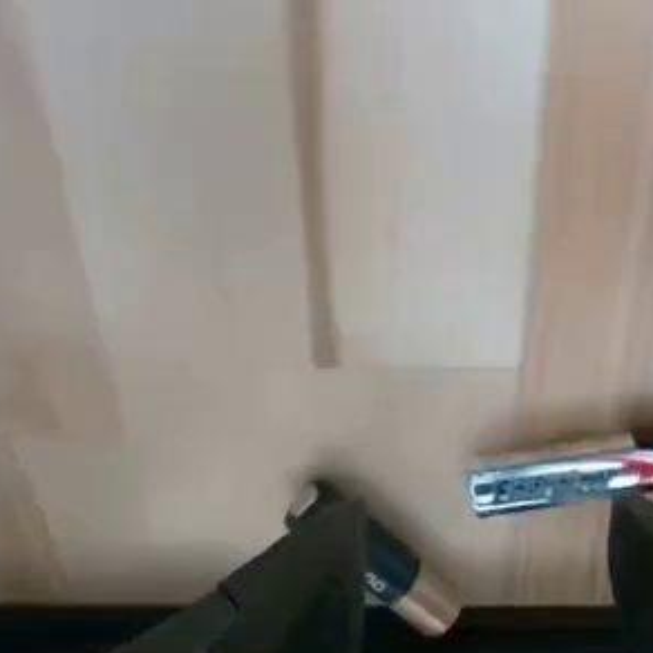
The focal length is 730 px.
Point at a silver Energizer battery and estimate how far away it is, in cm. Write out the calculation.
Pixel: (622, 466)
Edges: (579, 443), (589, 498)
Size in pixels = sqrt((589 - 579)**2 + (498 - 443)**2) = 56 px
Physical size ~ 1.2 cm
Distance from the camera = focal length * physical size / size in pixels = 730 * 1.2 / 56 = 15.6 cm
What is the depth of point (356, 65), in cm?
12.1
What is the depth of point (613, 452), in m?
0.16
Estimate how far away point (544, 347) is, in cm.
14.9
